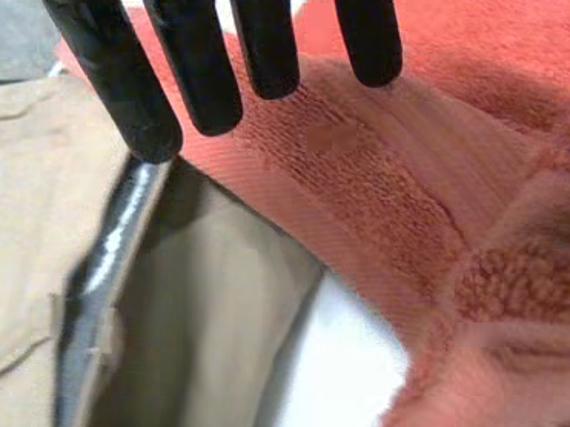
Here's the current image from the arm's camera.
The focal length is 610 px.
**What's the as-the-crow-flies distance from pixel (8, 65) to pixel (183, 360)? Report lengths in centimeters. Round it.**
Roughly 60 cm in a straight line.

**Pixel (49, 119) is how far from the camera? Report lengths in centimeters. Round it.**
That's 27 cm.

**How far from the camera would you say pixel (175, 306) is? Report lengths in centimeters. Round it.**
It's about 20 cm away.

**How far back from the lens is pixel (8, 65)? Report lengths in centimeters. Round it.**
Maybe 69 cm.

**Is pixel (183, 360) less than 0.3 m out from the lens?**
yep

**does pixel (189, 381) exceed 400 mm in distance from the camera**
nope

